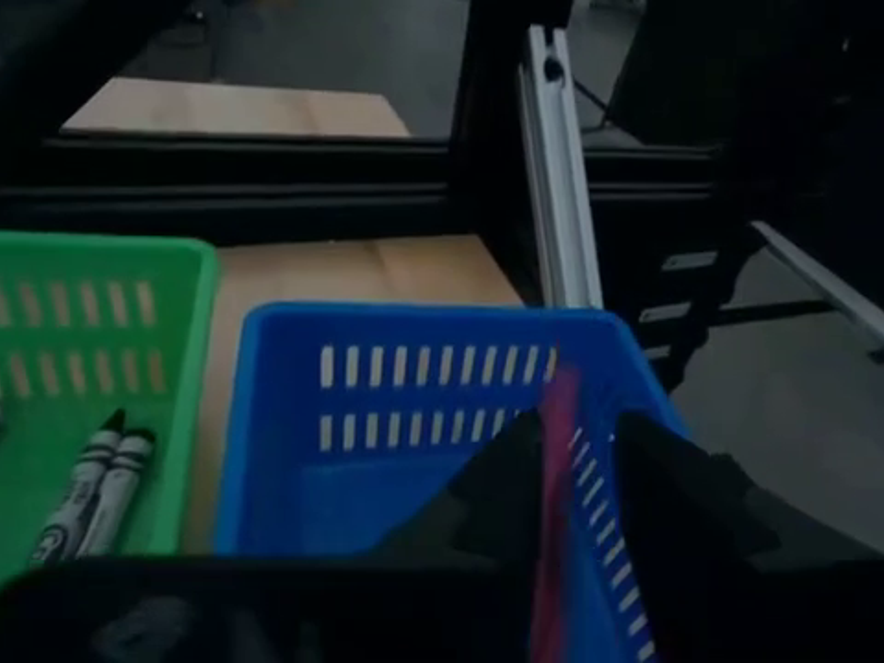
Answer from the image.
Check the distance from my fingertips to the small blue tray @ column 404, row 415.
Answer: 93 millimetres
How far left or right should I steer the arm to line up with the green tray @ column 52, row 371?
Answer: left 153 millimetres
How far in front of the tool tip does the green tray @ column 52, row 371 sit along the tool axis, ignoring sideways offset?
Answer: 64 millimetres
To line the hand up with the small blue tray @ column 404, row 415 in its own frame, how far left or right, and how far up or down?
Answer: left 51 millimetres, down 32 millimetres
